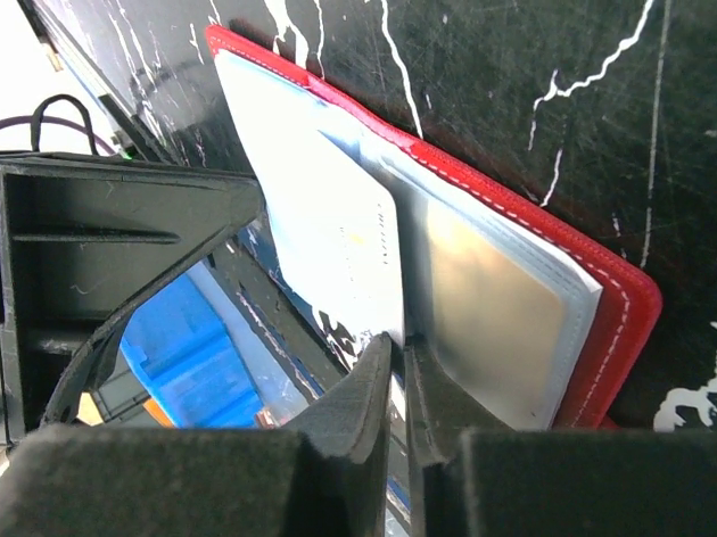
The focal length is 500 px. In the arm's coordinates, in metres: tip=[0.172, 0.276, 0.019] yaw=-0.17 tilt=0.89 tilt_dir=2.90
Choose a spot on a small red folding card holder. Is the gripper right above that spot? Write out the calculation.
Small red folding card holder: at (629, 304)
Going straight down, the gripper lands at: (398, 341)
Error right in the image ≈ 0.052 m
Error up in the image ≈ 0.061 m
Image right, in the arm's axes = (cos(yaw), sin(yaw)) = (cos(-0.17), sin(-0.17)) = (0.986, -0.169)
Image up, in the arm's axes = (-sin(yaw), cos(yaw)) = (0.169, 0.986)
Move = error right × image right + error up × image up = 0.052 × (0.986, -0.169) + 0.061 × (0.169, 0.986) = (0.062, 0.051) m
New position = tip + move = (0.172, 0.276) + (0.062, 0.051) = (0.234, 0.327) m
Distance to move = √(0.062² + 0.051²) = 0.080 m
Lined up (within 0.02 m)? 0.080 ≥ 0.02, so no
